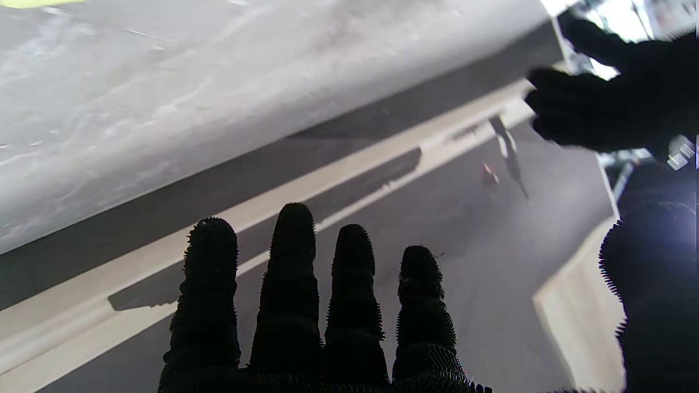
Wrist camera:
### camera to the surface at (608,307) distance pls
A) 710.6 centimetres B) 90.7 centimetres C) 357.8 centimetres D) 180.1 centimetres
B) 90.7 centimetres

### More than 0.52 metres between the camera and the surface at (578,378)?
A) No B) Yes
B) Yes

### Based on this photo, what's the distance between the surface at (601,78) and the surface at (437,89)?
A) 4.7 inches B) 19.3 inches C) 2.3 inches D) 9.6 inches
B) 19.3 inches

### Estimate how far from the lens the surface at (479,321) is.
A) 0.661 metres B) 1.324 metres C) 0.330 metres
A) 0.661 metres

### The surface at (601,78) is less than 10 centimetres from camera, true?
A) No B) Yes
A) No

